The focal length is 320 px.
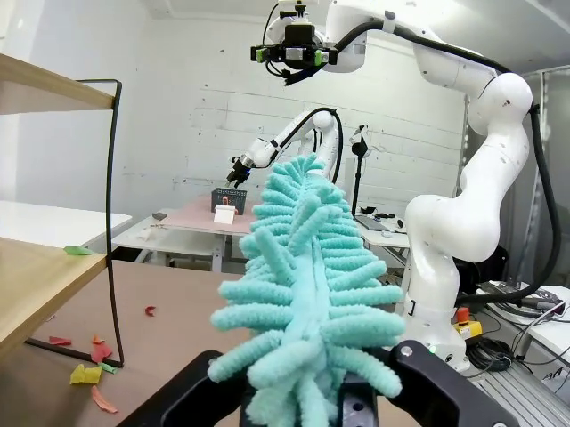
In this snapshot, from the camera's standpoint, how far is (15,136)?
1225 mm

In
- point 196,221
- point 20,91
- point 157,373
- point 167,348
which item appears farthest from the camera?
point 196,221

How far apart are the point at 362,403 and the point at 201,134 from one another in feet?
10.77

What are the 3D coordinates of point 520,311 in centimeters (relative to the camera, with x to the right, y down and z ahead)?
(67.6, 26.9, 72.5)

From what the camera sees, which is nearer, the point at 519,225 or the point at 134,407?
the point at 134,407

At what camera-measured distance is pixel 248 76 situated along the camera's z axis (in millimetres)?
3046

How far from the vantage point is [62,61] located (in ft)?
4.92

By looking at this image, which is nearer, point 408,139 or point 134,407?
point 134,407

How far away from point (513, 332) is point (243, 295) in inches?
38.90

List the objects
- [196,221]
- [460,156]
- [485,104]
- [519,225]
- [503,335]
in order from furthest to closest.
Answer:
[460,156] > [519,225] > [196,221] > [503,335] > [485,104]

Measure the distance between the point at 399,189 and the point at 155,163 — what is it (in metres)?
2.70

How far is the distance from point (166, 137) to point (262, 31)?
4.849 ft

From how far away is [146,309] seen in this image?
1.744 feet

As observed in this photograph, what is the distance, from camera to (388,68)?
3.24m

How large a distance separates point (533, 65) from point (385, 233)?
297.0 centimetres

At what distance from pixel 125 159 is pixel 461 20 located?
3498 mm

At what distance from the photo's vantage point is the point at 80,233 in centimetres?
92.3

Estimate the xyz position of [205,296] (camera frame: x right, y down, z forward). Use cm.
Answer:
(-16.3, 15.9, 62.9)

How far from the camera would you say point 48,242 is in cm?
78.0

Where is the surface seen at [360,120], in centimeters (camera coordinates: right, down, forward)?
(81.0, -106.1, 332.0)

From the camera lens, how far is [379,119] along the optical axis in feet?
11.00

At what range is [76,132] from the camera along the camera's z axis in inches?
72.83

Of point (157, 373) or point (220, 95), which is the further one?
point (220, 95)
